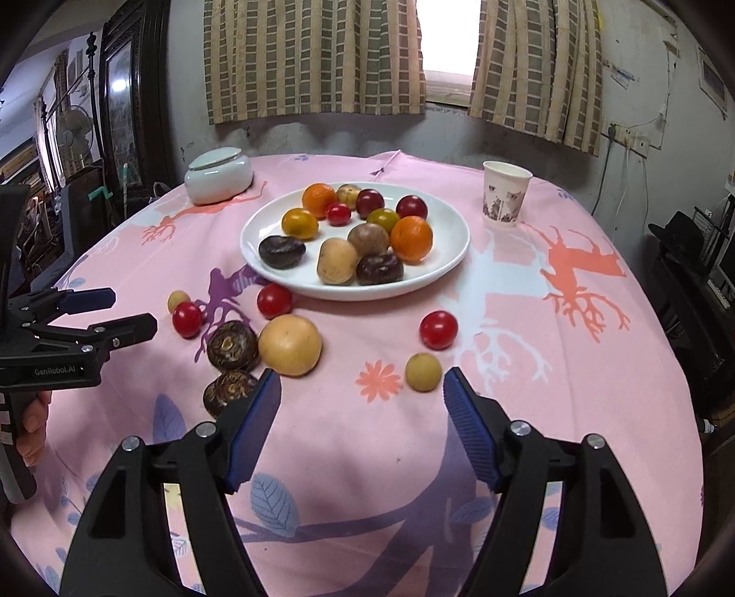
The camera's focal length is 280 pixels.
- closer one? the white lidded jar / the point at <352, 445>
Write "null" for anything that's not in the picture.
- The point at <352, 445>.
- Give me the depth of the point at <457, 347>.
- 21.3 cm.
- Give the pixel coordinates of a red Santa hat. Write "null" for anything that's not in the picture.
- null
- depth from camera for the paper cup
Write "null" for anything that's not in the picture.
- 32.2 cm.
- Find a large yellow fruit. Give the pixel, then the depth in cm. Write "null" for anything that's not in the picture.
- <289, 345>, 18.5 cm
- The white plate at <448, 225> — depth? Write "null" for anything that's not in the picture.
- 32.3 cm.
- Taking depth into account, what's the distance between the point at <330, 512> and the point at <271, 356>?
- 11.0 cm.
